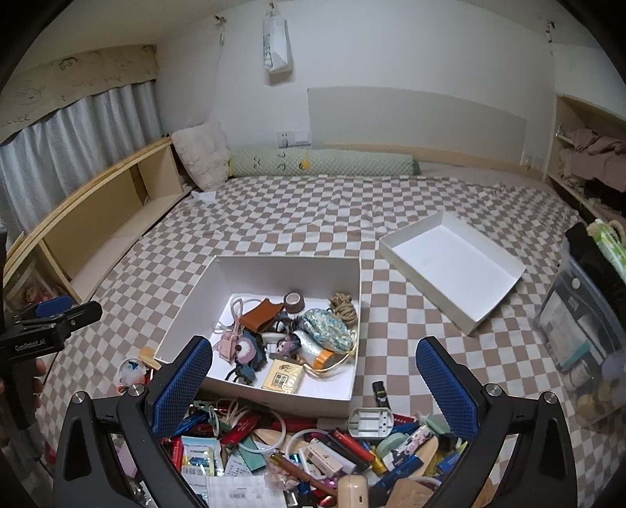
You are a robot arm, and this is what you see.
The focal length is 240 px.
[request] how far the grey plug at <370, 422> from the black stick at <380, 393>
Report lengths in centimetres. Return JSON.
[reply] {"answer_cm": 6.2}
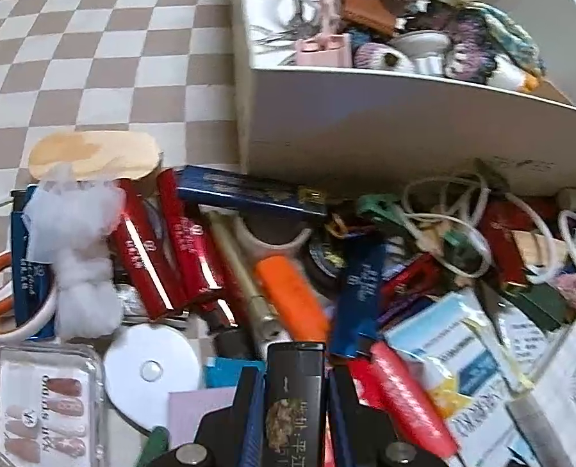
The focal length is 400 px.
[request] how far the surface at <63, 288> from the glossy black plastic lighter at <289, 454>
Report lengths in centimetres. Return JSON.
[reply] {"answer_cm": 13.5}
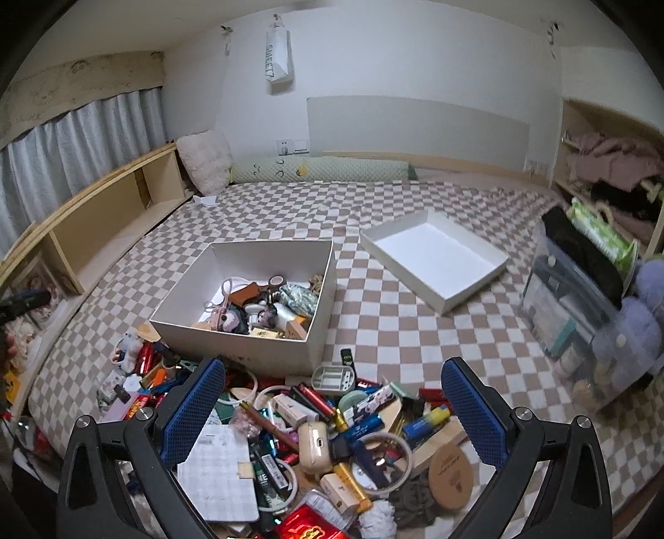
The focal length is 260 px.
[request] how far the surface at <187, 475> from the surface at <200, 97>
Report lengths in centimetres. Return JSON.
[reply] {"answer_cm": 158.4}
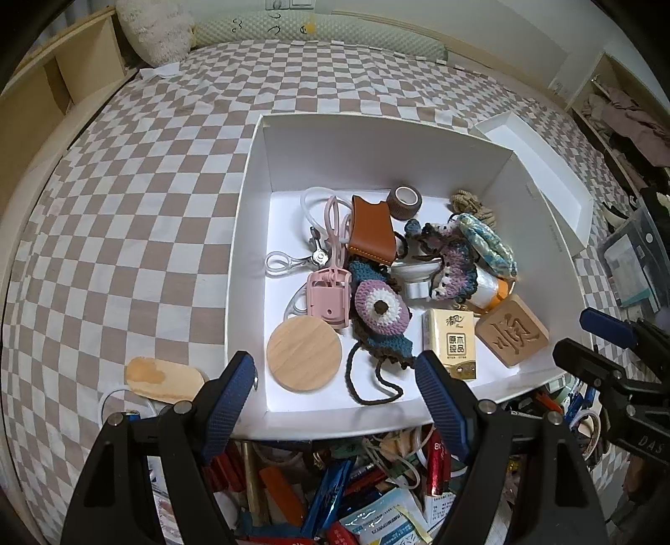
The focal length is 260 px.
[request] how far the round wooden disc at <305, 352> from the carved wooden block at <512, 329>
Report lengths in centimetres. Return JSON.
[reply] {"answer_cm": 21.9}
